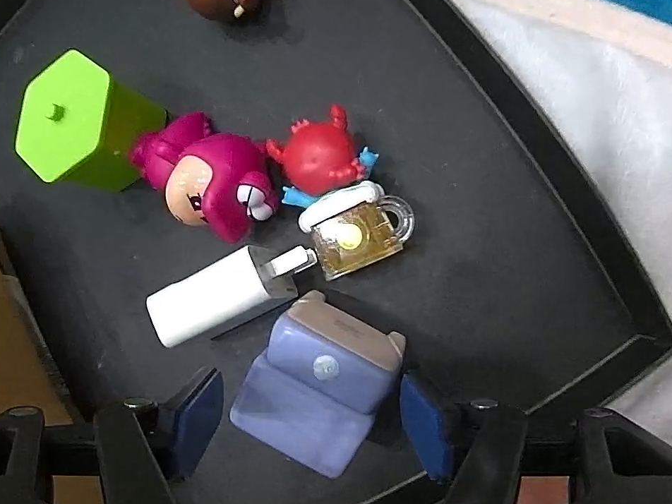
Input: If the green hexagon is tapped gently on its right side as the camera sees it, so it shifts a bit, are the pink toy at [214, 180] and the green hexagon further apart or closer together afterwards?
Output: Further apart
Input: If this photo were rotated 90 degrees counterclockwise, would the pink toy be below or above the green hexagon?
Output: Above
